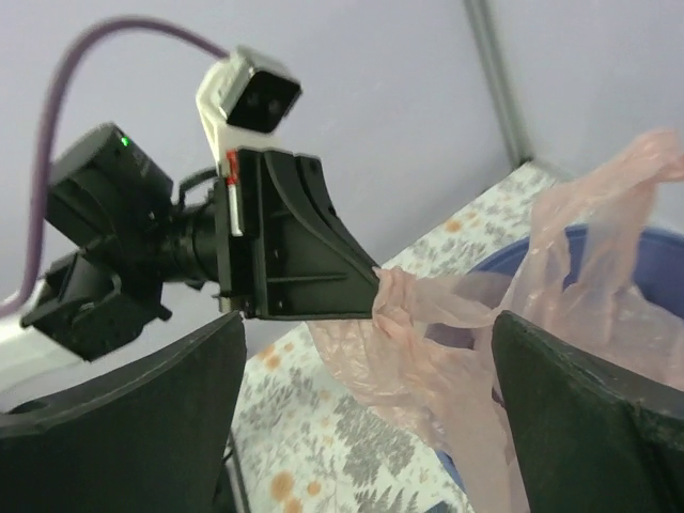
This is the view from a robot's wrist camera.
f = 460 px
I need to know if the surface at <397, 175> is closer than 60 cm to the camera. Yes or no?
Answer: No.
